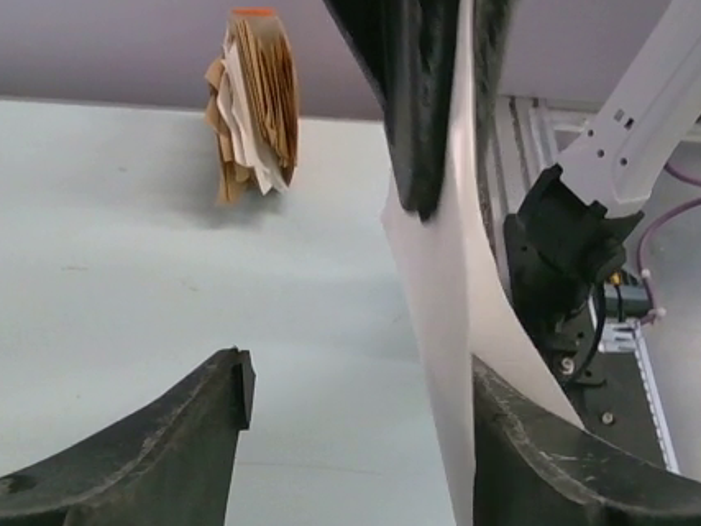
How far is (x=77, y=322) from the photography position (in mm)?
575

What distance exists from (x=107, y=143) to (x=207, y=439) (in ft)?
2.238

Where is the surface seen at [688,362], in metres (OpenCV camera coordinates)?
(0.310, 0.091, 0.582)

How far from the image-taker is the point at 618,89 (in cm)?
46.0

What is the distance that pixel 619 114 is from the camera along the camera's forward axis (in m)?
0.460

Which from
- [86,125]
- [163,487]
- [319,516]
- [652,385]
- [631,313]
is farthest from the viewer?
[86,125]

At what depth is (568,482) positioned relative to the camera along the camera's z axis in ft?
0.245

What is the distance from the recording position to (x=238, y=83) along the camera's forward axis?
617 mm

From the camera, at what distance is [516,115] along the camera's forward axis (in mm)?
803

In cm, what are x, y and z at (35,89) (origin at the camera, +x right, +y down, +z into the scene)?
(-40.9, -22.4, 83.5)

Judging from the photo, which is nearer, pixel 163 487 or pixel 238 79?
pixel 163 487

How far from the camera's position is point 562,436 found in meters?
0.094

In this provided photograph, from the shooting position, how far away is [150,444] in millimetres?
91

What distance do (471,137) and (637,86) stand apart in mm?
393

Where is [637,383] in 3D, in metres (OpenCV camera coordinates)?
(0.254, 0.107, 0.562)

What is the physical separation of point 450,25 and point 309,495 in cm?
44.3

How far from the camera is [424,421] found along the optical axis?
0.534 meters

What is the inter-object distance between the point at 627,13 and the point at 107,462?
797mm

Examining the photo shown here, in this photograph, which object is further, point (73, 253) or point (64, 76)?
point (64, 76)

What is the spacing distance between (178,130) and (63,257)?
0.213 metres

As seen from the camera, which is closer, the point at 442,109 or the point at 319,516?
the point at 442,109

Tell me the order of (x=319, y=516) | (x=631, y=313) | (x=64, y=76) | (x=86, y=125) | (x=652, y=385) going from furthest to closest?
(x=64, y=76)
(x=86, y=125)
(x=631, y=313)
(x=652, y=385)
(x=319, y=516)

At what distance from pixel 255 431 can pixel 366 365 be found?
0.372ft
